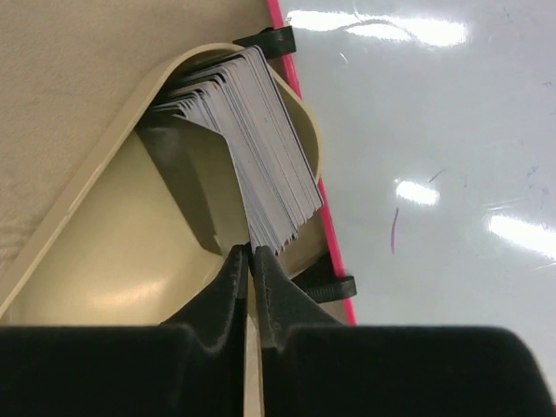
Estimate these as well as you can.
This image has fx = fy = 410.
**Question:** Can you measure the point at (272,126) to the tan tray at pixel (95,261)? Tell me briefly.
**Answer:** It's about 4.5in.

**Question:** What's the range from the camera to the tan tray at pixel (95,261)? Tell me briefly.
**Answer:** The camera is 8.0in from the tan tray at pixel (95,261).

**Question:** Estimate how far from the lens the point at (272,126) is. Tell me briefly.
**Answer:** I'd say 7.2in.

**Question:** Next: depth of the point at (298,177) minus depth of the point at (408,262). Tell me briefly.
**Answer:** -2.3in, approximately.

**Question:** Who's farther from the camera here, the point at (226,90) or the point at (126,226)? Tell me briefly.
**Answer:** The point at (126,226) sits farther back.

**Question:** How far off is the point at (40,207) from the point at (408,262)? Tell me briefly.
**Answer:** Just about 8.2in.

